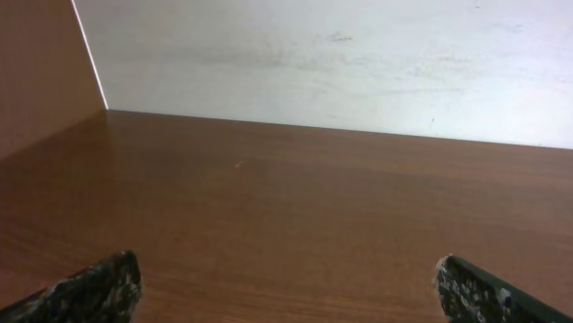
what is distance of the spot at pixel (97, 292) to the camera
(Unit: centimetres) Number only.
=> 8.0
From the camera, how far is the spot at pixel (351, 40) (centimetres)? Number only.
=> 54.6
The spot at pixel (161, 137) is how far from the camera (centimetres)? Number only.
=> 59.4
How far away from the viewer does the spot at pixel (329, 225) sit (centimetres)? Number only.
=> 37.5
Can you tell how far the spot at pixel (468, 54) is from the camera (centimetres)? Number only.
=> 51.5
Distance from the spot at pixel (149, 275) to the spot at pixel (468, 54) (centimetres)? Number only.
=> 56.6
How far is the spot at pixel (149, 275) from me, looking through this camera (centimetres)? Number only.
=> 31.3
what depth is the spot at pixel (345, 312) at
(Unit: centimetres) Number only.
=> 27.5
